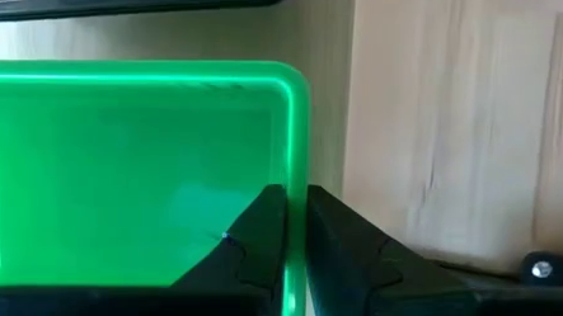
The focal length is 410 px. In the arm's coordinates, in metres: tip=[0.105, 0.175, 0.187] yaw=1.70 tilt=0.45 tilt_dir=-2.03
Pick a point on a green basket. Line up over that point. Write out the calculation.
Green basket: pixel (52, 173)
Going straight down, the gripper lands at: (384, 132)
Gap right in the image ≈ -0.124 m
Gap up in the image ≈ -0.005 m
Image right, in the arm's axes = (cos(yaw), sin(yaw)) = (cos(1.70), sin(1.70)) = (-0.129, 0.992)
Image up, in the arm's axes = (-sin(yaw), cos(yaw)) = (-0.992, -0.129)
Move = gap right * image right + gap up * image up = -0.124 * (-0.129, 0.992) + (-0.005) * (-0.992, -0.129) = (0.021, -0.122) m
New position = tip + move = (0.105, 0.175) + (0.021, -0.122) = (0.126, 0.053) m
Length of the move = sqrt(0.021^2 + (-0.122)^2) = 0.124 m
Lined up before the move (within 0.02 m)? 0.124 >= 0.02, so no
